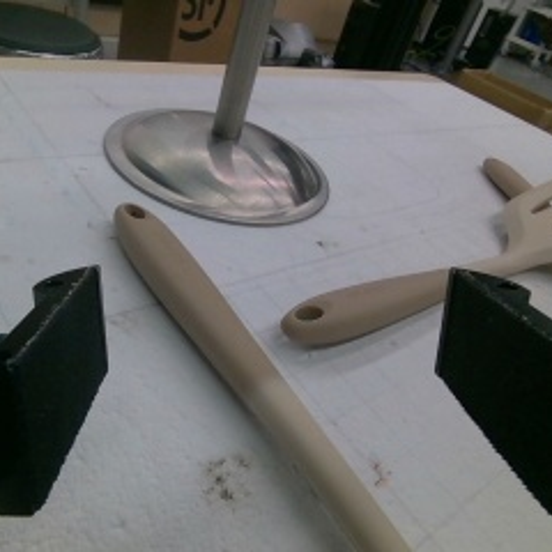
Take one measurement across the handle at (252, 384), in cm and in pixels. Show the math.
Physical span ≈ 1.5 cm
Opposite edges: (239, 395), (273, 369)
Span in pixels = sqrt((273 - 239)^2 + (395 - 369)^2) = 43 px
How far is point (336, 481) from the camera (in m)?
0.15
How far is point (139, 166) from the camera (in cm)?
29.0
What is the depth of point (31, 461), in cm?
6.9
